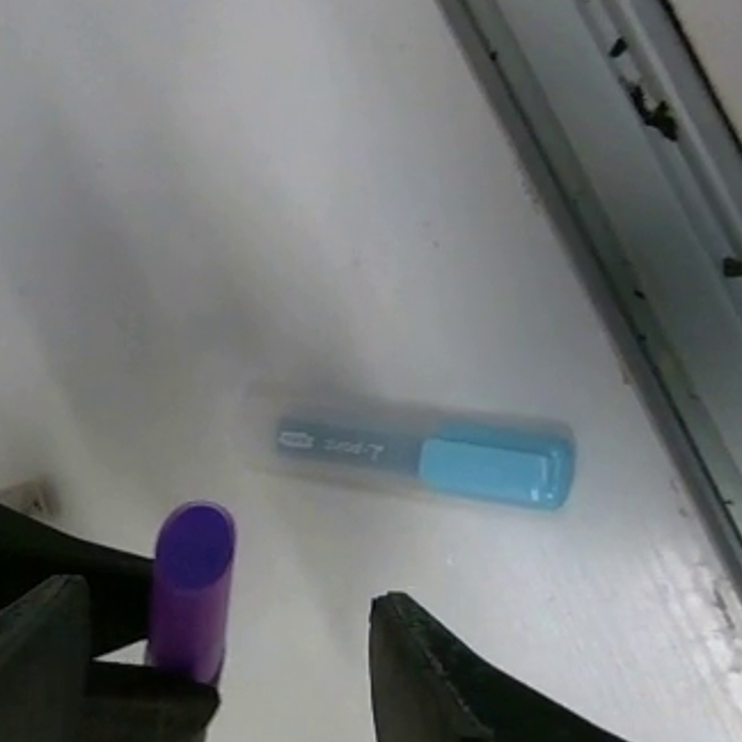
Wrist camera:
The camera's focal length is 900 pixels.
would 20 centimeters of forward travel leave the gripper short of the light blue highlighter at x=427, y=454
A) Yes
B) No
B

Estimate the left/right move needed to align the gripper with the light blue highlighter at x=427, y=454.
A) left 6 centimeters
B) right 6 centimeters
B

